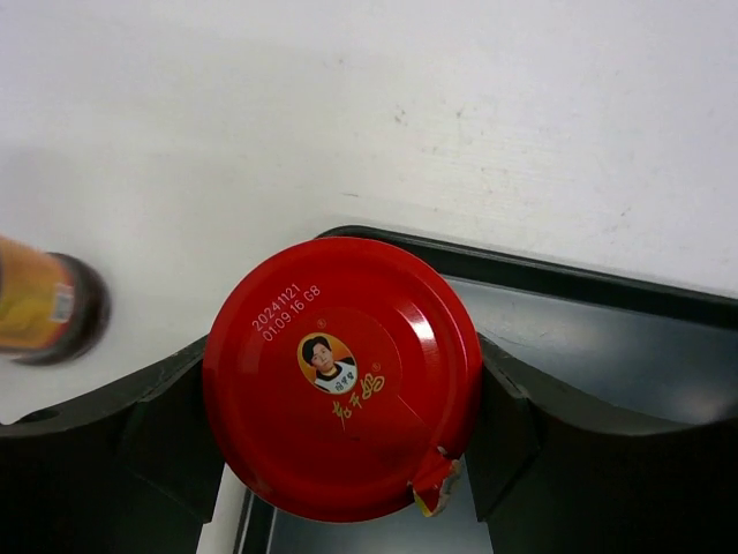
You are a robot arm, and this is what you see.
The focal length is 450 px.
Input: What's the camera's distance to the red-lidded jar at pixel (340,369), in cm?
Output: 10.4
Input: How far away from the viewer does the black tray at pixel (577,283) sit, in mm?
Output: 284
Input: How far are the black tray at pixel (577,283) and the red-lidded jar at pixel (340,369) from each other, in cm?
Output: 23.0
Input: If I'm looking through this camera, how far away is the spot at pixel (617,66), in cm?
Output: 33.6
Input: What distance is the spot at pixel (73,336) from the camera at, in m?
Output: 0.242
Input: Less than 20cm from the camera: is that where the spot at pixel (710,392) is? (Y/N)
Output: N
